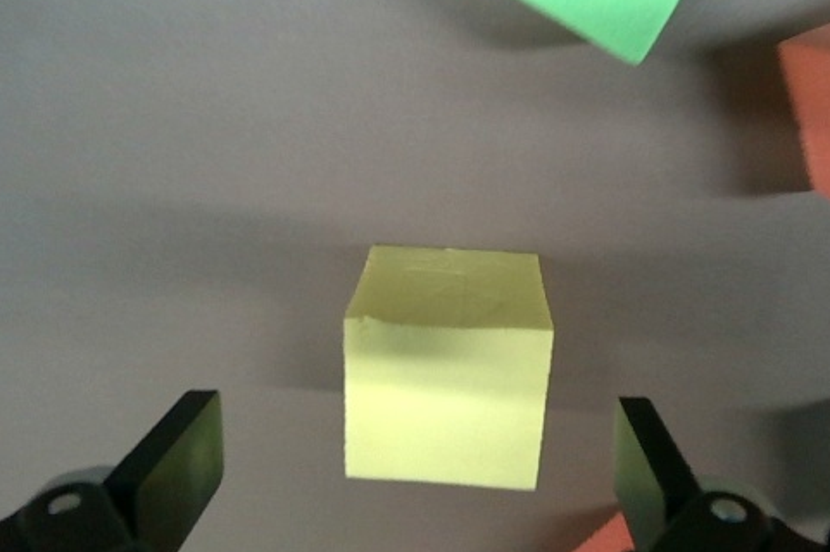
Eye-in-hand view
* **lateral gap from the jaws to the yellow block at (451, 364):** Right 0.7 cm.
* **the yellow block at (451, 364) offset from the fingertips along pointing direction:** 4.2 cm.
